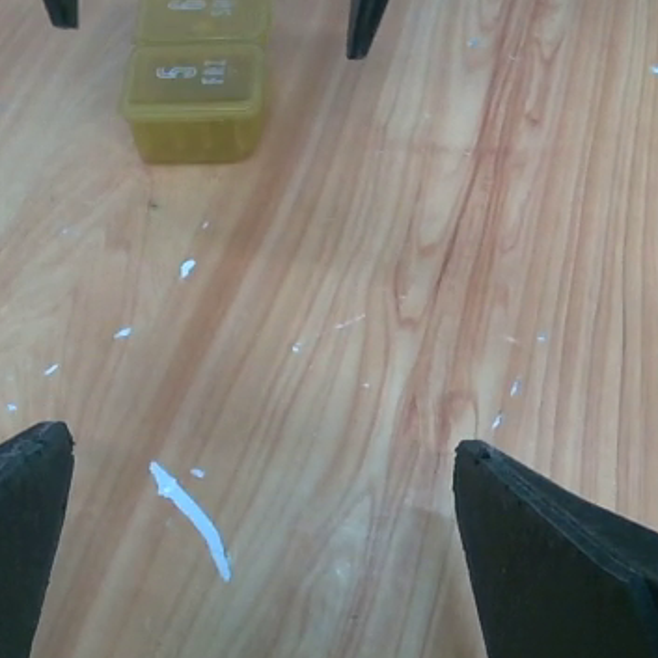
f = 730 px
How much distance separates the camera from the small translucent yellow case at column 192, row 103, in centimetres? 20.5 cm
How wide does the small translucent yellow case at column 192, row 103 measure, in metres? 0.041 m
